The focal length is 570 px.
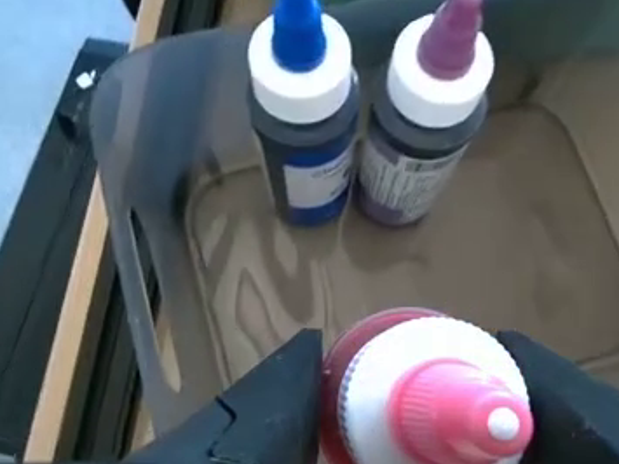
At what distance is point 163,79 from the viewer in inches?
6.93

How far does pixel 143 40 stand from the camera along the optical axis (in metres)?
0.248

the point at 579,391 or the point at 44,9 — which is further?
the point at 44,9

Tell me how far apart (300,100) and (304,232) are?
94mm

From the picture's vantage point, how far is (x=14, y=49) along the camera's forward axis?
47.04 inches

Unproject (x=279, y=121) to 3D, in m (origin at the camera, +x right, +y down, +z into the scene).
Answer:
(-0.008, -0.031, 0.161)

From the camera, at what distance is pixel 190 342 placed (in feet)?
0.732

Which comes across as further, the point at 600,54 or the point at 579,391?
the point at 600,54

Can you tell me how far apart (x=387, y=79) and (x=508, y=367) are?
102 mm

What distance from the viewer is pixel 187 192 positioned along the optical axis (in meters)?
0.237

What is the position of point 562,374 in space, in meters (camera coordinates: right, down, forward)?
(0.038, 0.021, 0.080)

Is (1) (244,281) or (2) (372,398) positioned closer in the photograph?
(2) (372,398)

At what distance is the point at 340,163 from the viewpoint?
0.184m

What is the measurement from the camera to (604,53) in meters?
0.237

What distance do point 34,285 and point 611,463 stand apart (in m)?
0.587

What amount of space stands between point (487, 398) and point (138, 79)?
0.137m

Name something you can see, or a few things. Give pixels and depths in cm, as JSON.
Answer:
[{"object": "pink-capped bottle", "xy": [422, 416], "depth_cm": 7.3}]

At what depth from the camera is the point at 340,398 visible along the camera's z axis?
0.275 ft
